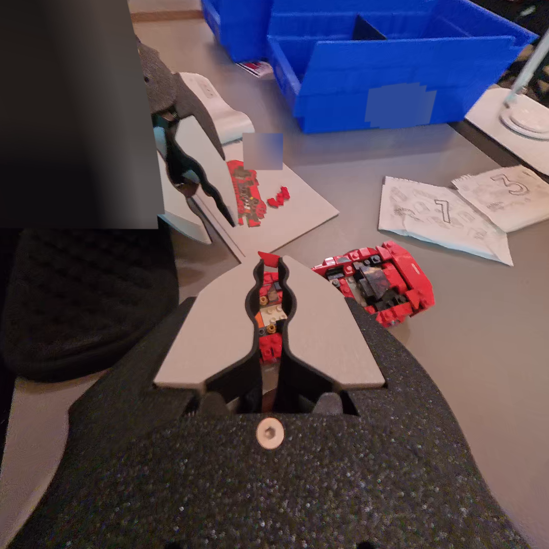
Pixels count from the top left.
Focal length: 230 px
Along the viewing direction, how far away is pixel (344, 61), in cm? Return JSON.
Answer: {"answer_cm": 26.2}
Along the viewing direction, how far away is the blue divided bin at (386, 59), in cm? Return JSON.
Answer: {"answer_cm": 26.8}
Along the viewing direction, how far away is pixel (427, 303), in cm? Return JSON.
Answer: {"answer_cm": 17.6}
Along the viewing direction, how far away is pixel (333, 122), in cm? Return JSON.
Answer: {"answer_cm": 32.8}
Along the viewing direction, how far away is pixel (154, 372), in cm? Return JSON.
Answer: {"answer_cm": 6.6}
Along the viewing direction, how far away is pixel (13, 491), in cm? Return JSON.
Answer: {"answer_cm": 13.9}
